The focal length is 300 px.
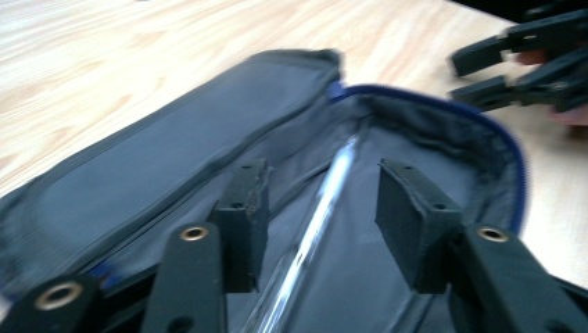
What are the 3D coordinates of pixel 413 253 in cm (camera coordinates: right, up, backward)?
(3.1, -2.2, -7.7)

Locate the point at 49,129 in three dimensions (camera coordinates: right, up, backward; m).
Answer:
(-0.175, 0.027, -0.214)

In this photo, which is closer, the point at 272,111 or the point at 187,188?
the point at 187,188

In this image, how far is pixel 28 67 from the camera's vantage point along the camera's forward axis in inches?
9.99

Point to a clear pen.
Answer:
[315,214]

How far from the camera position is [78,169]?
0.564ft

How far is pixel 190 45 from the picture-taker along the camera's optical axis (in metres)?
0.287

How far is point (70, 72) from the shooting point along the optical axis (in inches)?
9.94

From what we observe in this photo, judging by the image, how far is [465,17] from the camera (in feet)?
1.165

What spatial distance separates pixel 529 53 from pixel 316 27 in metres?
0.193

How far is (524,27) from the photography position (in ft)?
0.772

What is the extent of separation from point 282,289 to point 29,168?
0.181 meters

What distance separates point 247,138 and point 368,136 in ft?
0.294

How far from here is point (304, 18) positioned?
1.084 ft

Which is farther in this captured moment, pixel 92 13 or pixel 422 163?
pixel 92 13

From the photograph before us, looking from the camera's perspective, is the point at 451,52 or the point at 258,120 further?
the point at 451,52

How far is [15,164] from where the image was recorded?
194mm

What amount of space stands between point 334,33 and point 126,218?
10.62 inches
